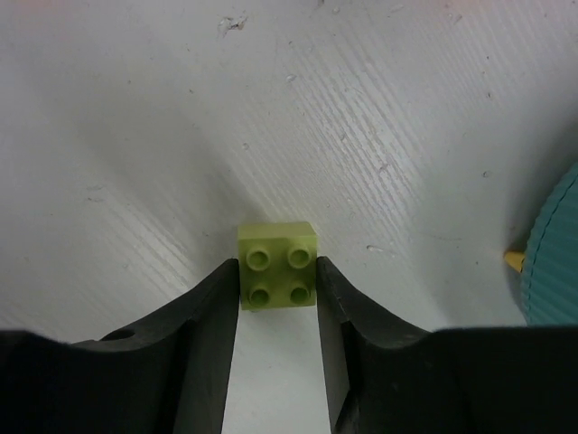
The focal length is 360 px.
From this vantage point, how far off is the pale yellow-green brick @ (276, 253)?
14.0 cm

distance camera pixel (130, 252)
15.3 cm

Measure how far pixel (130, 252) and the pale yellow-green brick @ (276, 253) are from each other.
6.5 cm

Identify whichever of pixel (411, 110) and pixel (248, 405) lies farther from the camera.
Pixel (248, 405)

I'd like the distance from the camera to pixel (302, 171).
15.3 cm

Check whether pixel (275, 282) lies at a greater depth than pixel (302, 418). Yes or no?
No

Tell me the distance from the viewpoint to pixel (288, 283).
14.3 cm

